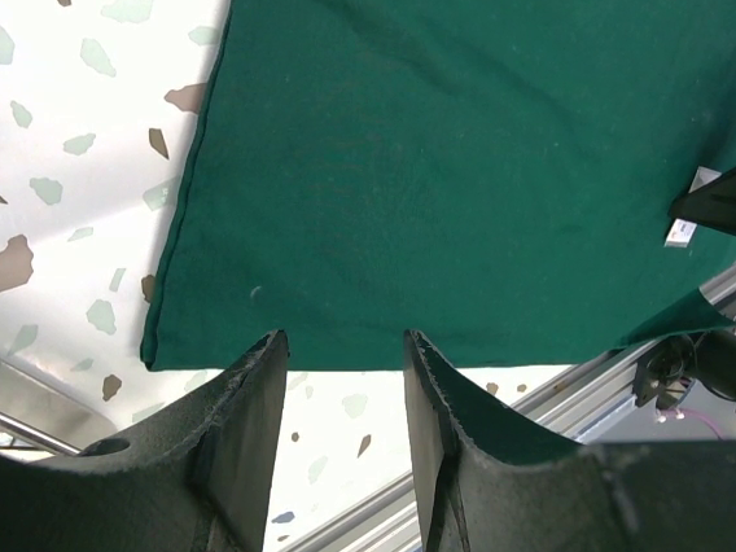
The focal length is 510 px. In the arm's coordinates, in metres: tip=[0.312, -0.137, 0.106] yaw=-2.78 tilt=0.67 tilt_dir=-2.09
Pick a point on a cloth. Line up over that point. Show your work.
Cloth: pixel (452, 134)
Spot straight below the gripper: (243, 230)
Error right in the image ≈ 0.115 m
Error up in the image ≈ 0.030 m
Image right, in the arm's axes = (cos(yaw), sin(yaw)) = (cos(-2.78), sin(-2.78)) = (-0.935, -0.354)
Image up, in the arm's axes = (-sin(yaw), cos(yaw)) = (0.354, -0.935)
Move = error right × image right + error up × image up = 0.115 × (-0.935, -0.354) + 0.030 × (0.354, -0.935) = (-0.097, -0.069) m
New position = tip + move = (0.312, -0.137) + (-0.097, -0.069) = (0.215, -0.206) m
Length of the move = √((-0.097)² + (-0.069)²) = 0.119 m
Lined up before the move (within 0.02 m)? 0.119 ≥ 0.02, so no
